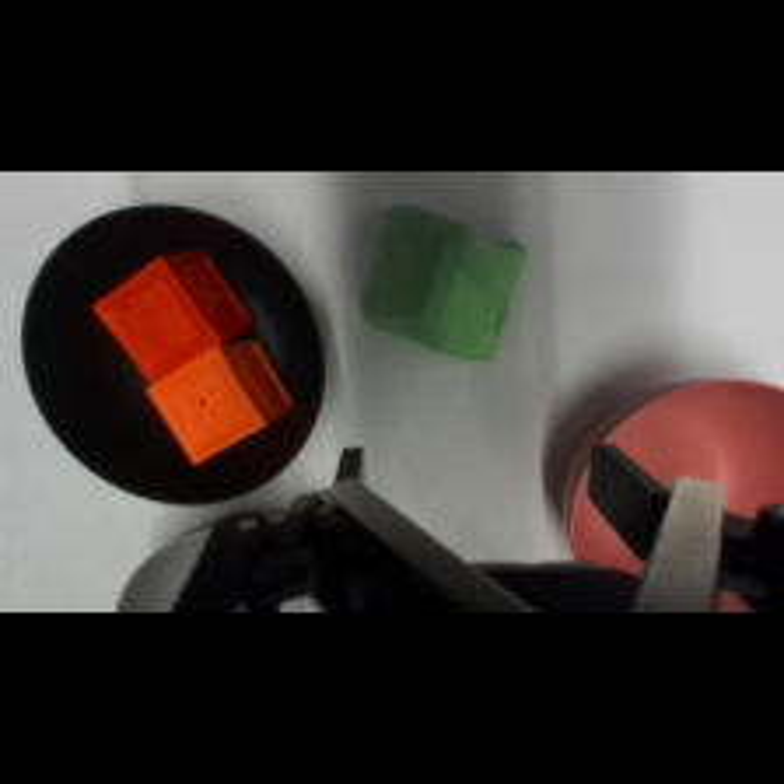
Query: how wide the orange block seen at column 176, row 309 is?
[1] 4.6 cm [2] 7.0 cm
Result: 2
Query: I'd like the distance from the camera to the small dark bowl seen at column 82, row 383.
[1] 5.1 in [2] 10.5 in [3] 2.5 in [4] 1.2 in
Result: 2
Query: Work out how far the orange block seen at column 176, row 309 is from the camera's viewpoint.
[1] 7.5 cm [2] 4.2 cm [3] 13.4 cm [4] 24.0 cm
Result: 4
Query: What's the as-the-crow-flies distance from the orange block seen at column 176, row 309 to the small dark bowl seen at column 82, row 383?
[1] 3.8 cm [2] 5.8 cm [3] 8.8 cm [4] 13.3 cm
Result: 3
